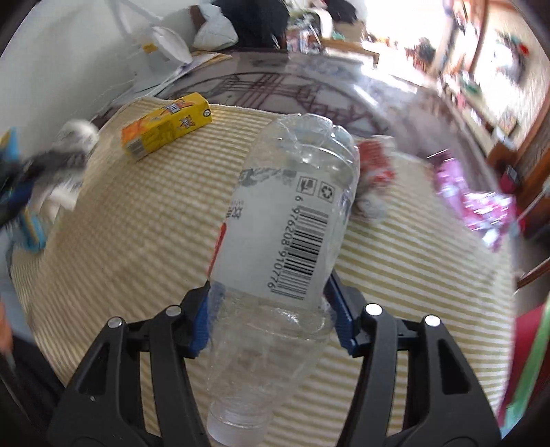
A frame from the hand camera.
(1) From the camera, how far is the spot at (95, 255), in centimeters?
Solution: 17 centimeters
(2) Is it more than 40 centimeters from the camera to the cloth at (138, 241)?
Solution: nope
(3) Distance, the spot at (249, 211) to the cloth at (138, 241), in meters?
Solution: 0.17 meters
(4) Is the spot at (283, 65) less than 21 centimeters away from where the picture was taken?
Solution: nope
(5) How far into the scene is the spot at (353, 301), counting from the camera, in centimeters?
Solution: 8 centimeters
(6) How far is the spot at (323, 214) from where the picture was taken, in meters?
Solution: 0.08 meters
